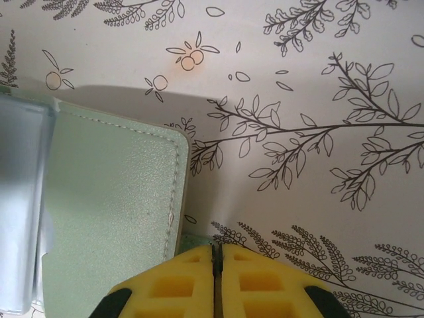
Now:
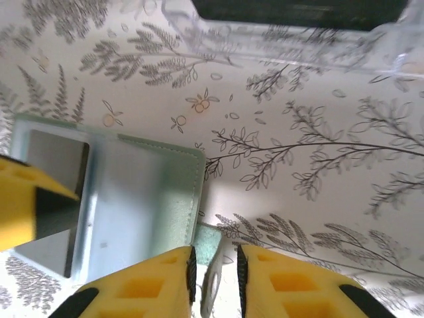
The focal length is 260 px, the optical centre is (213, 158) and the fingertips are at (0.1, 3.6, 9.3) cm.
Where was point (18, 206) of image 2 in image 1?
out of view
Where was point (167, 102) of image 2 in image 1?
[139, 53]
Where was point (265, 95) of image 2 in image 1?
[296, 42]
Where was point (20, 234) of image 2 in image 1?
out of view
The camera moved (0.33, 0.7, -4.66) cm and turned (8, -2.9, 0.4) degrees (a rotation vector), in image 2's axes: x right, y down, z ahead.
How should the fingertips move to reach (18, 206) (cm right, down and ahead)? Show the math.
Match in image 1: out of view, so can't triangulate
Depth by eye ≈ 11.8 cm
Right of the camera ≈ -9.0 cm
Down from the camera ≈ 2.2 cm
Offset = (right, down, depth) − fingertips = (-9.0, 2.2, 11.8) − (0.1, 3.6, 9.3) = (-9.1, -1.4, 2.5) cm
Between the fingers? no
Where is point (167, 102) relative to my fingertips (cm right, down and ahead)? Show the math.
Match in image 1: (139, 53)
Lens distortion: small
Corrected for the turn = (139, 53) rotated by (-8, 2.9, -0.4) degrees = (155, 95)
Parallax in x = 155 − 167 = -12 px
Pixels from centre = 155 − 213 = -58 px
Depth = (focal length × move right − pixels from centre × move ahead) ÷ parallax = (260 × 0.33 − (-58) × (-4.66)) ÷ (-12) = (85.8 − 270.28) ÷ (-12) = -184.48 ÷ (-12) = 15.4 cm
Right of the camera = (x − centre x) × depth ÷ focal length = (167 − 213) × 15.4 ÷ 260 = -2.7 cm
Down from the camera = (y − centre y) × depth ÷ focal length = (102 − 158) × 15.4 ÷ 260 = -3.3 cm
Offset = (right, down, depth) − fingertips = (-2.7, -3.3, 15.4) − (0.1, 3.6, 9.3) = (-2.8, -6.9, 6.1) cm
Between the fingers? no
